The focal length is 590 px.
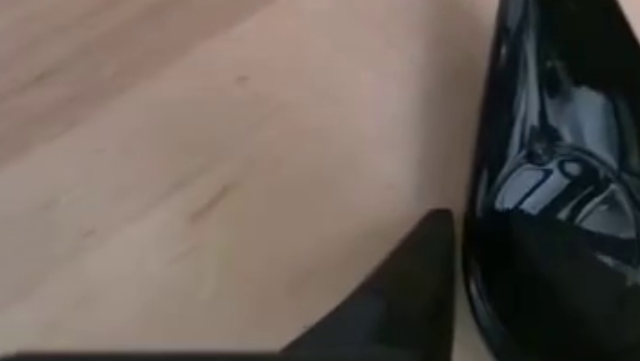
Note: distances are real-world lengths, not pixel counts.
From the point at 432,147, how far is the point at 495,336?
0.035 metres

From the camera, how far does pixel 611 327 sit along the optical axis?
0.059m

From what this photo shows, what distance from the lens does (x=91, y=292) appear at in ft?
0.332

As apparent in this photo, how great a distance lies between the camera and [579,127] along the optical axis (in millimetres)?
94

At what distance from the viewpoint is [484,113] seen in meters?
0.095

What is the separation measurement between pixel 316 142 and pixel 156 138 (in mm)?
26

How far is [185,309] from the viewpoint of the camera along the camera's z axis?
0.337ft

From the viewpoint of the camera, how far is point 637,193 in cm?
9.6

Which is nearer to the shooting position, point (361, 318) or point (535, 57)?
point (361, 318)

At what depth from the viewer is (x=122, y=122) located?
3.98 inches

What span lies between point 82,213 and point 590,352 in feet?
0.257

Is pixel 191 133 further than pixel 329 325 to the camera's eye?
Yes

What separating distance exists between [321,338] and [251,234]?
0.136ft

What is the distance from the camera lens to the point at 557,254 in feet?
0.260

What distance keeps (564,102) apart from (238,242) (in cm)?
6.0

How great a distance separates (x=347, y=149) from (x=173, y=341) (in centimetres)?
4.2

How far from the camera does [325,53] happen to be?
0.341 feet

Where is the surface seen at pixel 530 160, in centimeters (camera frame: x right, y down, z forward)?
(3.5, -0.3, 9.4)

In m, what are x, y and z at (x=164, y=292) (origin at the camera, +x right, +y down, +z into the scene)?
(-0.024, 0.018, 0.102)

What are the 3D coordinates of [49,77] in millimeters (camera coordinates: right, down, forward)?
(-42, -17, 100)

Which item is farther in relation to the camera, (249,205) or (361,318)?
(249,205)
